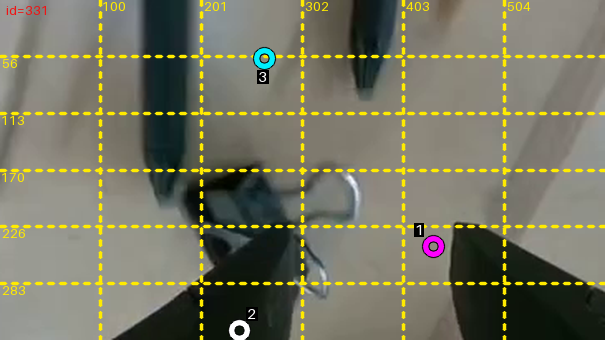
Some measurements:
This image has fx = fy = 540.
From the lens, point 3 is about 5 in away.
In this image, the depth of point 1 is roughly 6 in.
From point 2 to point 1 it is 4 in.
